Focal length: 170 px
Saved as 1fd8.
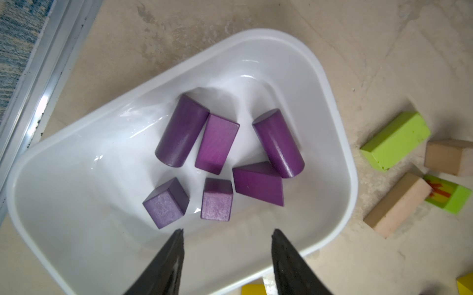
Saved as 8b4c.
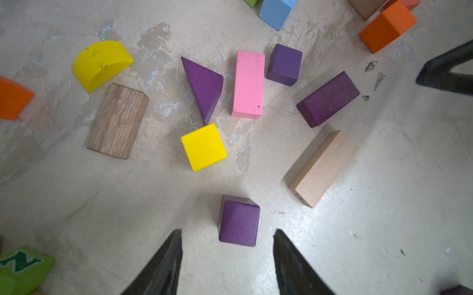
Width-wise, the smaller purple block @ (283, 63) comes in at 3 cm.
